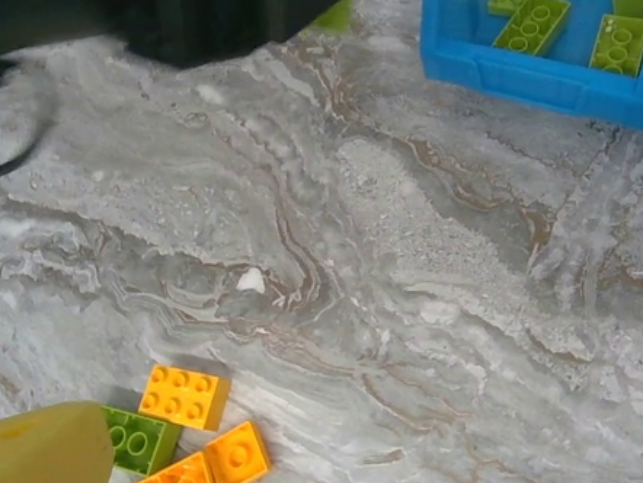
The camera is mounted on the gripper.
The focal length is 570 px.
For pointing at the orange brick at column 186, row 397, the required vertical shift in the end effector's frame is down.
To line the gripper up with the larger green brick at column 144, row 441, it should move 14.8 cm to the left and 21.0 cm down.
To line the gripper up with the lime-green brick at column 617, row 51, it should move 16.2 cm to the right and 0.4 cm up.
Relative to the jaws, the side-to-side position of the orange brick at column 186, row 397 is 12.1 cm to the left.
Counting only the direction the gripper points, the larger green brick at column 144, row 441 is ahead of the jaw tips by 18.8 cm.
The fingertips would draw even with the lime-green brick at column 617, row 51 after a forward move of 32.8 cm.
